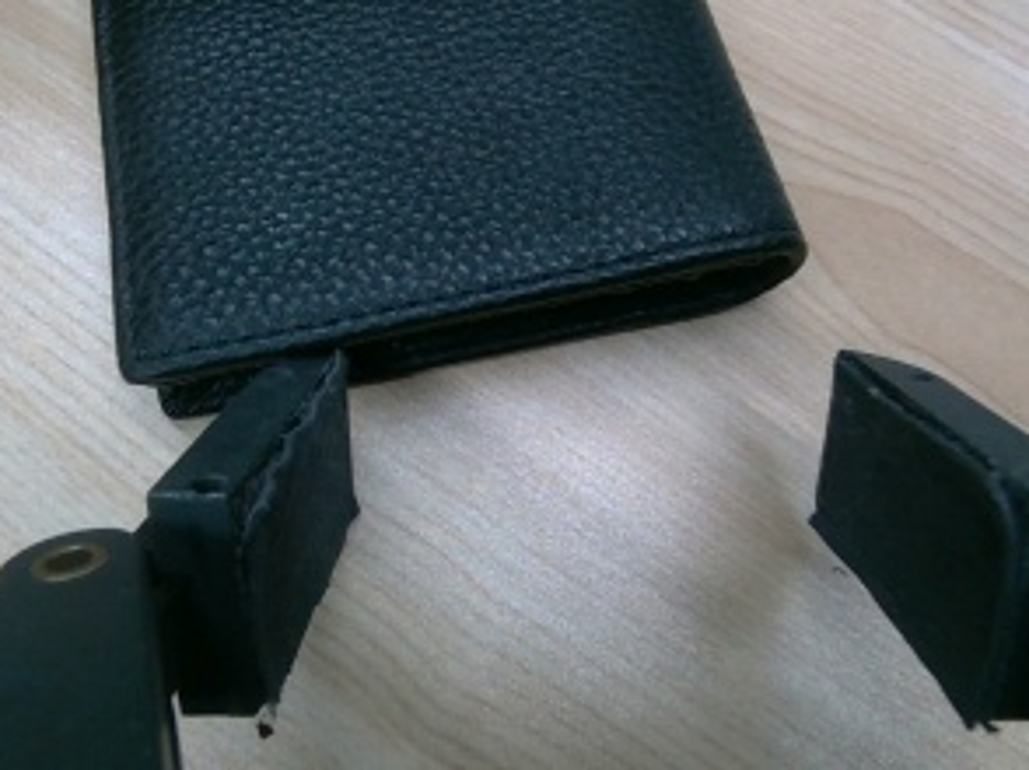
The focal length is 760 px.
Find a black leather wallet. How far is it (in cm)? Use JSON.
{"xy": [442, 169], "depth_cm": 10.6}
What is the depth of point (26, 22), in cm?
12.7
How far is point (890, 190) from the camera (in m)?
0.13
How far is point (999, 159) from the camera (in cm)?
13.6
